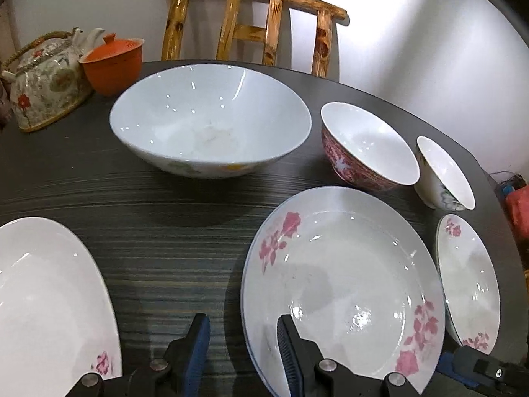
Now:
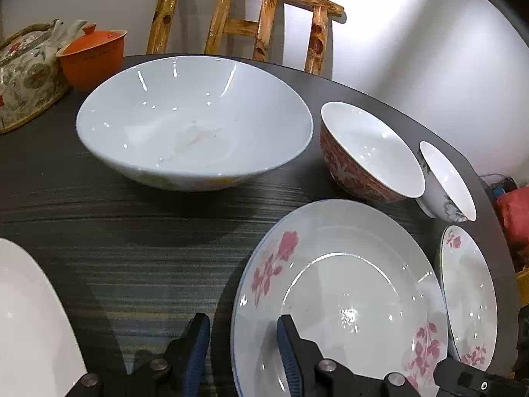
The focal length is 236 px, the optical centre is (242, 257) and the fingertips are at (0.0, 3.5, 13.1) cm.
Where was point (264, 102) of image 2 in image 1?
[270, 105]
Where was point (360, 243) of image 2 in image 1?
[357, 225]
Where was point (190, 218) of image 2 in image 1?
[209, 203]
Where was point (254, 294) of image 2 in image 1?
[262, 263]
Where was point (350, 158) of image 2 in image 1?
[345, 150]
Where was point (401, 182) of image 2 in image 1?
[395, 172]
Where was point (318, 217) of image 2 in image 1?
[318, 201]
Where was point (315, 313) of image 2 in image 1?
[317, 288]
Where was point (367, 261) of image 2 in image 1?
[364, 242]
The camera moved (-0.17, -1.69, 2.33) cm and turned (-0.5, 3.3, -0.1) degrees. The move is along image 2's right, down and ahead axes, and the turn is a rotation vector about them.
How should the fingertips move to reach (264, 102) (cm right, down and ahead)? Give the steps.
Same point in image 1: (270, 105)
Lens distortion: too large to triangulate
Depth ≈ 15.1 cm
Right of the camera ≈ 1.7 cm
Down from the camera ≈ -11.8 cm
From the fingertips = (right, down, depth) - fingertips = (1.7, -11.8, 15.1) - (0.0, 3.5, 13.1) = (1.7, -15.3, 2.0) cm
Would closing now pinch that exact spot? no
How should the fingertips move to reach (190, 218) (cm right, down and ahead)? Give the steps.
Same point in image 1: (209, 203)
Lens distortion: small
Without the rotation = (209, 203) rotated by (0.5, -3.3, 0.1) degrees = (195, 200)
Disparity in y = 200 - 218 = -18 px
Pixels from centre = 200 - 257 = -57 px
Depth = (focal length × move down - pixels from centre × move ahead) / disparity = (236 × (-1.69) - (-57) × 2.33) / (-18) = (-398.84 - (-132.81)) / (-18) = -266.03 / (-18) = 14.8 cm
Right of the camera = (x - centre x) × depth / focal length = (190 - 242) × 14.8 / 236 = -3.3 cm
Down from the camera = (y - centre y) × depth / focal length = (218 - 257) × 14.8 / 236 = -2.4 cm
From the fingertips = (right, down, depth) - fingertips = (-3.3, -2.4, 14.8) - (0.0, 3.5, 13.1) = (-3.3, -5.9, 1.7) cm
Would closing now pinch that exact spot? no
